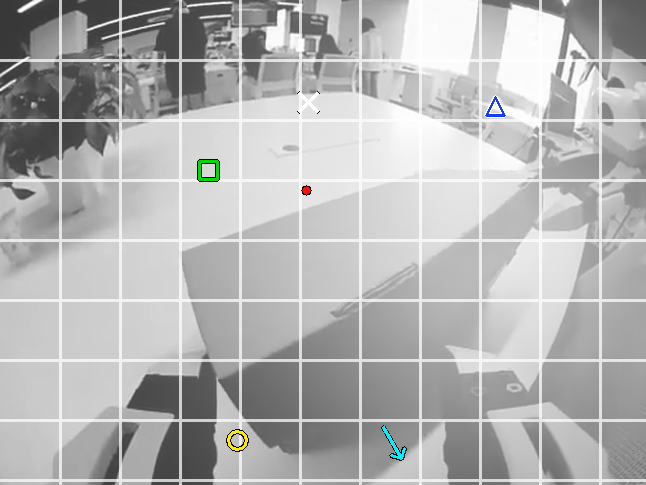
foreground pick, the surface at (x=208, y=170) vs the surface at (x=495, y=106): The surface at (x=208, y=170).
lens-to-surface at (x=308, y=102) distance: 97.9 cm.
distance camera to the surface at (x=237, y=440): 16.8 cm.
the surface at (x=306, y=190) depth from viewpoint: 45.1 cm.
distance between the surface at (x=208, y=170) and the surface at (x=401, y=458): 53.9 cm.
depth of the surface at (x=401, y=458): 16.2 cm.
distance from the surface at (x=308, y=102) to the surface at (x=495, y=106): 217.7 cm.
